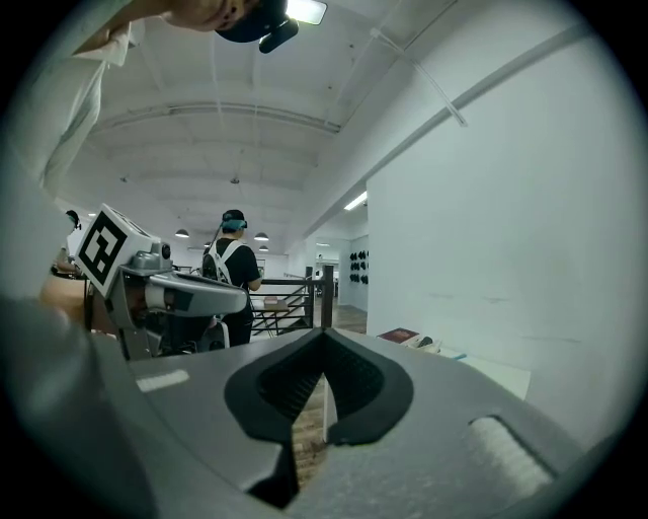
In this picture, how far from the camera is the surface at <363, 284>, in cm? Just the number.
426.0
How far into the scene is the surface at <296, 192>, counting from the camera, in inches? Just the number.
167.1
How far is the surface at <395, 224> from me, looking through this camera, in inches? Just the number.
42.4
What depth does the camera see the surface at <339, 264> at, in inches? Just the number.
189.1
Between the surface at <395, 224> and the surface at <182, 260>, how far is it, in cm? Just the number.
712.4
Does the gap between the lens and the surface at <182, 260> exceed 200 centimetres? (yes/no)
yes
